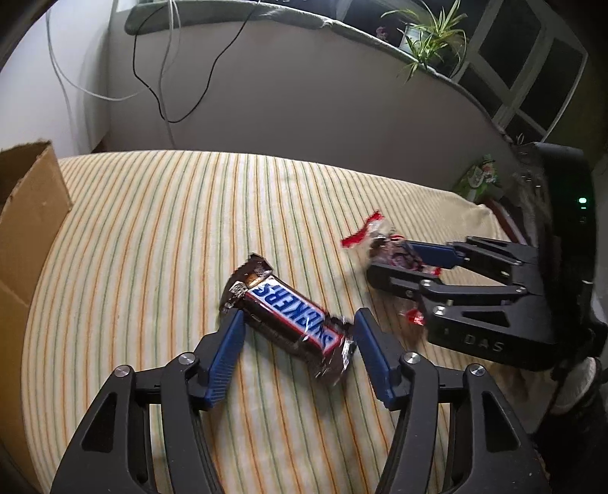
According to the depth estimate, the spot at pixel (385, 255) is 15.9 centimetres from the camera.
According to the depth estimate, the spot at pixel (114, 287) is 10.8 centimetres from the camera.
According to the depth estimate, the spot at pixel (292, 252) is 16.4 centimetres from the camera.
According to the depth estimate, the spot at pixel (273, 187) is 19.8 centimetres from the camera.
